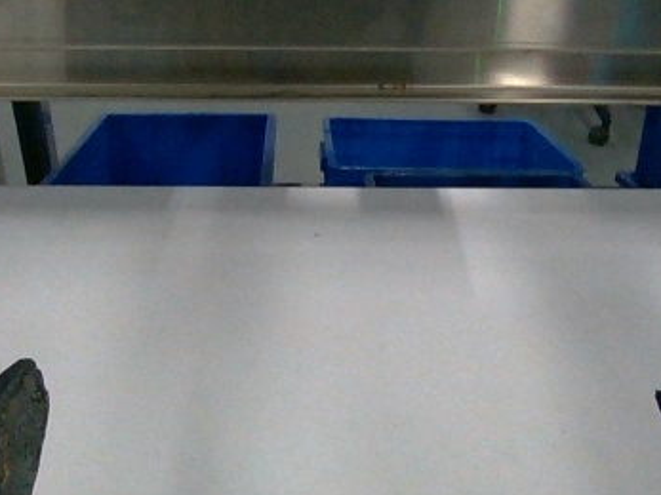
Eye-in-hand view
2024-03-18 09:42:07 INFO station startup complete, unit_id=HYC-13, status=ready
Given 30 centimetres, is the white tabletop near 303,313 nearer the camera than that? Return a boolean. false
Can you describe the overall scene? The camera looks across an empty, whitish work surface with a shiny bar spanning the top of the view. Blue open-topped bins sit beyond the surface, and a dark fingertip of the gripper pokes in at the lower left.
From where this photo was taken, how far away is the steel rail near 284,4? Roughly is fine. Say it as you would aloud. forty-two centimetres
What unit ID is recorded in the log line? The recorded unit ID is HYC-13.
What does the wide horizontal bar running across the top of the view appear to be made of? It appears to be made of shiny metal.
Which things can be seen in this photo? There is a pale flat surface, some blue bins, a shiny horizontal bar, a caster wheel and a dark gripper tip.
